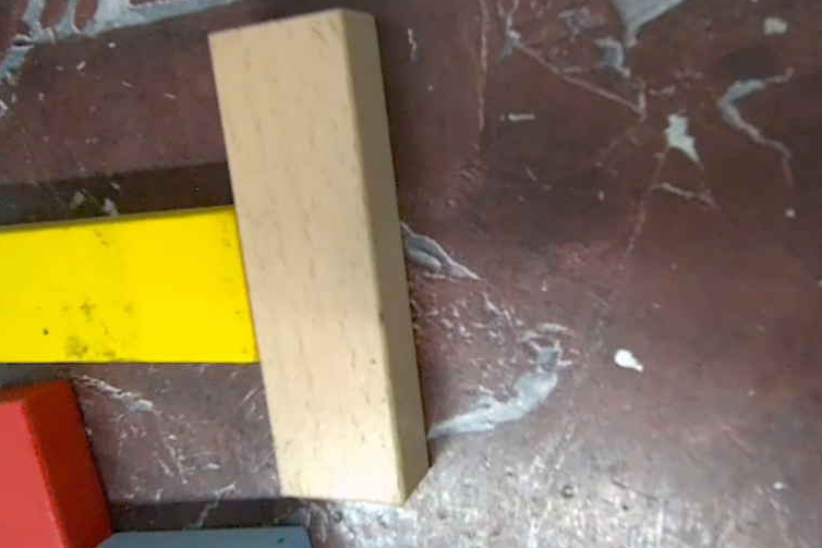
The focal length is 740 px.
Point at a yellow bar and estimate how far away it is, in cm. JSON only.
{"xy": [133, 285], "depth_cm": 16.0}
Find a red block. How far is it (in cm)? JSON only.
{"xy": [24, 453], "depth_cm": 18.1}
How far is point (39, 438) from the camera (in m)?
0.181
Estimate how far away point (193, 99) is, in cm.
16.2
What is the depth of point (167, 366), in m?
0.180
